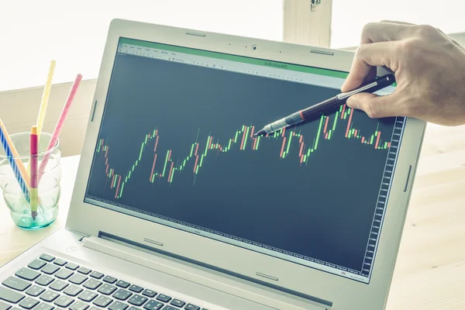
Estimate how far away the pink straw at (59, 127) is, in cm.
86.3
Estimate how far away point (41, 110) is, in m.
0.863
